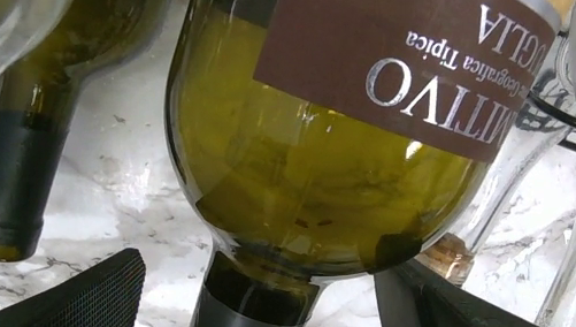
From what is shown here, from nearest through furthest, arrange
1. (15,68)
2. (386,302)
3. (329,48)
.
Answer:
(329,48) < (386,302) < (15,68)

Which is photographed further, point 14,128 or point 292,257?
point 14,128

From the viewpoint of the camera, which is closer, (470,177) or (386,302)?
(470,177)

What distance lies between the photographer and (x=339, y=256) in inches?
4.22

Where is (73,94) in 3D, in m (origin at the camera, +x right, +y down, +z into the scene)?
(-0.083, -0.026, 0.193)

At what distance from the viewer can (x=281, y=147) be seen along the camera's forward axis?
0.097m

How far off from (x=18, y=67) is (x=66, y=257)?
125 mm

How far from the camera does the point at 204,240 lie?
27.5 cm

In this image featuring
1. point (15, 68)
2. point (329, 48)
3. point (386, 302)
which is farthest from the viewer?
point (15, 68)

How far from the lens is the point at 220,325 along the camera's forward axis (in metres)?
0.121

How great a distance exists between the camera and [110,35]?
184mm

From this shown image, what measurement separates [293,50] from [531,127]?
0.230m

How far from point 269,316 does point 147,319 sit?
0.626ft

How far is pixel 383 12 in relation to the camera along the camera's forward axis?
0.088 meters

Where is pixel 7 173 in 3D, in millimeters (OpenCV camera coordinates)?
(-106, 4, 186)

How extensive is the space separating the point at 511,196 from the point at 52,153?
0.797 feet

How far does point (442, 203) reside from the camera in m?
0.106

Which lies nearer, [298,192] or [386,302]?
[298,192]

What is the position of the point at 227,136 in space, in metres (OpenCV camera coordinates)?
(-0.012, -0.005, 0.101)

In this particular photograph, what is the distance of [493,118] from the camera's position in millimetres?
102

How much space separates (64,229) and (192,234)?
0.068m

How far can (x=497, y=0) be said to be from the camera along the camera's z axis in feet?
0.297

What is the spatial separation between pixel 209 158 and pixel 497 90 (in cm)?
5.9
